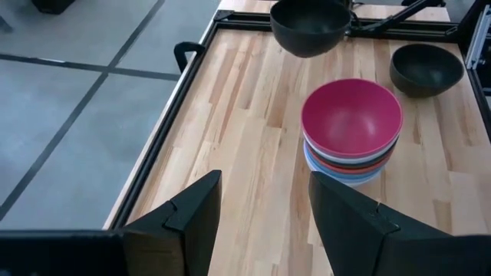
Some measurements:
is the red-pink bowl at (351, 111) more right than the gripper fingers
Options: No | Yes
Yes
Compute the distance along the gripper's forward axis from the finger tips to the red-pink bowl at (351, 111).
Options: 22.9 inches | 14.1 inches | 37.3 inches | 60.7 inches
14.1 inches
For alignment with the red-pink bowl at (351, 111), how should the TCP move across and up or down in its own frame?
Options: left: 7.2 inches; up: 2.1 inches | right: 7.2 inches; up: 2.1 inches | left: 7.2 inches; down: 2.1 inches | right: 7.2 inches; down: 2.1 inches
right: 7.2 inches; down: 2.1 inches
